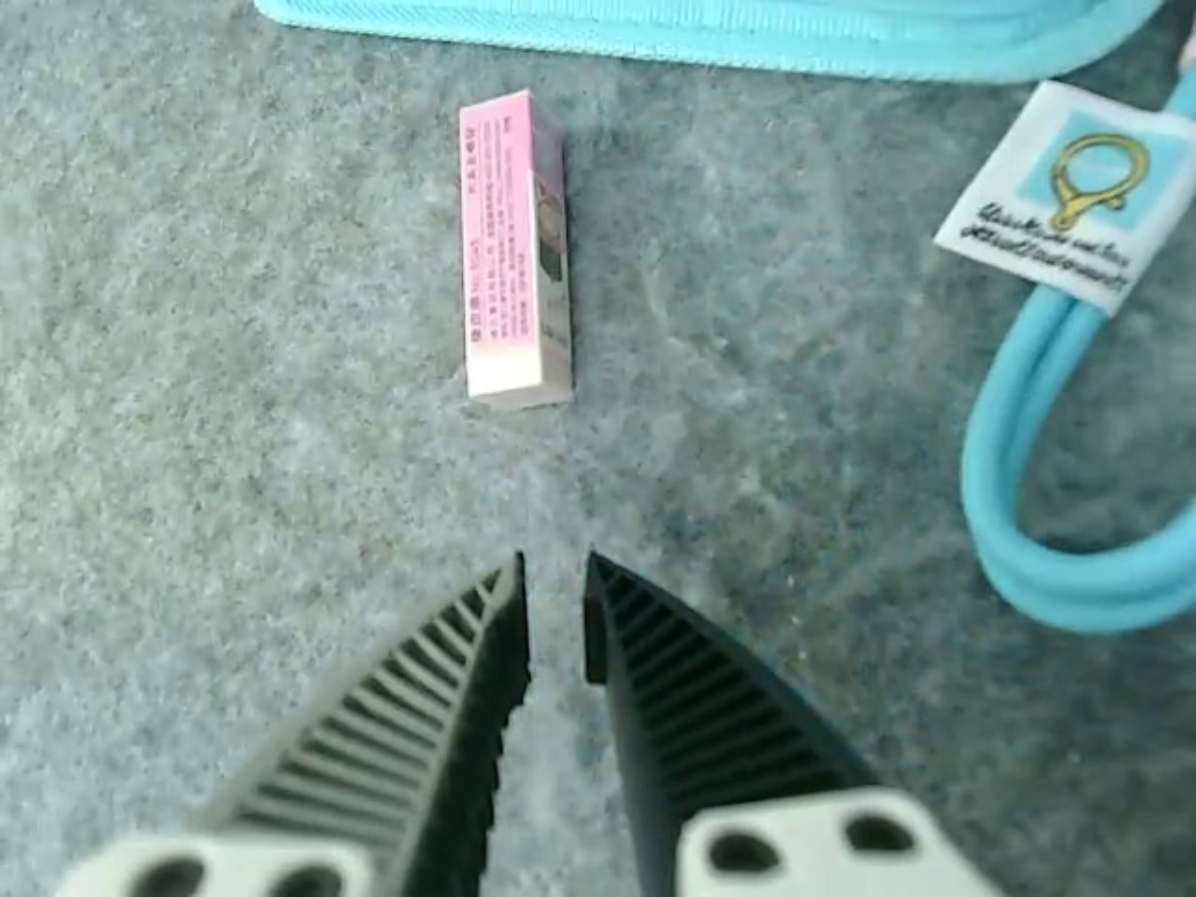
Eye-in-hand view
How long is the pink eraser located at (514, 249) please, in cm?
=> approximately 5.7 centimetres
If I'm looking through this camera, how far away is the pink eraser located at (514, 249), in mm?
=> approximately 150 millimetres
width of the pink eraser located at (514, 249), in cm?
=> approximately 2.0 centimetres
